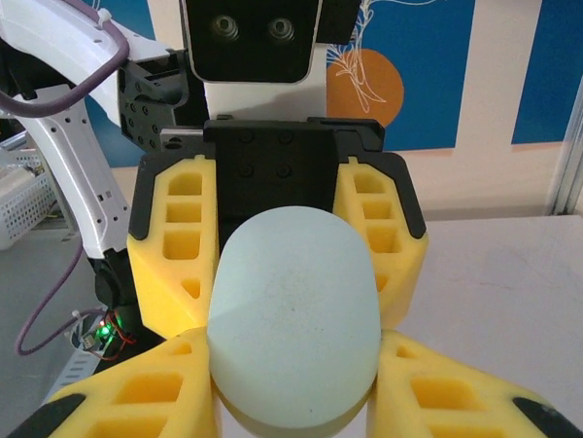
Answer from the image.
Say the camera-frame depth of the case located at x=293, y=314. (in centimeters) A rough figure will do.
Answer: 8 centimeters
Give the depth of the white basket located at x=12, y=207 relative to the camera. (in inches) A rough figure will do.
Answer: 31 inches
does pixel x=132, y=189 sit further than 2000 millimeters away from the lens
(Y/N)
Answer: N
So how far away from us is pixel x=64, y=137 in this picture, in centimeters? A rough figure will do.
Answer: 40 centimeters
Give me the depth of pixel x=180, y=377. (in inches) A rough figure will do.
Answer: 3 inches
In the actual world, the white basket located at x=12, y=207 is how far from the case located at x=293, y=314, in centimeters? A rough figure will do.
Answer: 91 centimeters
